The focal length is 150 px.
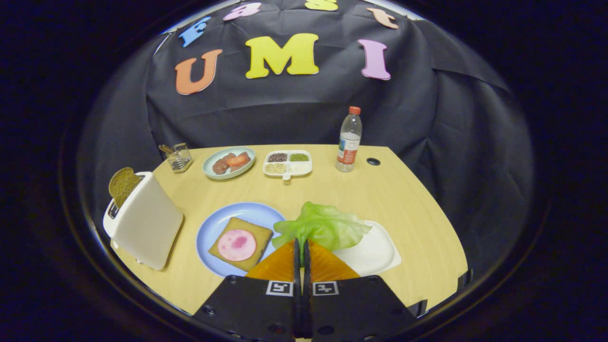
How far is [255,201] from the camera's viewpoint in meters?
0.358

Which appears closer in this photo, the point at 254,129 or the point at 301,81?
the point at 301,81

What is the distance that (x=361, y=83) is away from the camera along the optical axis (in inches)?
23.20

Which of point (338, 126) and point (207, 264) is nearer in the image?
point (207, 264)

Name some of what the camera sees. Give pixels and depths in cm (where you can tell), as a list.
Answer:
- bread [241,243]: 22.9 cm
- tray [375,254]: 22.4 cm
- lettuce [323,227]

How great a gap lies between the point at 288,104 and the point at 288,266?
731 millimetres

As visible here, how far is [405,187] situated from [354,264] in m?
0.329

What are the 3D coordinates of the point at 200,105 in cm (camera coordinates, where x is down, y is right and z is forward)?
(-42.5, -58.2, 58.0)

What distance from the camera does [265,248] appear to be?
236mm

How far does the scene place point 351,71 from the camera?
549 mm

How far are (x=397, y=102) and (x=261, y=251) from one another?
3.021 feet

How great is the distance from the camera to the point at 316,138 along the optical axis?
767 mm

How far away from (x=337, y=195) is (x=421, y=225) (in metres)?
0.248

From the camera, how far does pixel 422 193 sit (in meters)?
0.384

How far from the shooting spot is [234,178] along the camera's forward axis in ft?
1.435

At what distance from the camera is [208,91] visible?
0.548 meters

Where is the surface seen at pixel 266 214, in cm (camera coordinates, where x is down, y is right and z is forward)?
(9.9, -9.0, 30.9)

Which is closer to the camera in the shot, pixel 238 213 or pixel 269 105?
pixel 238 213
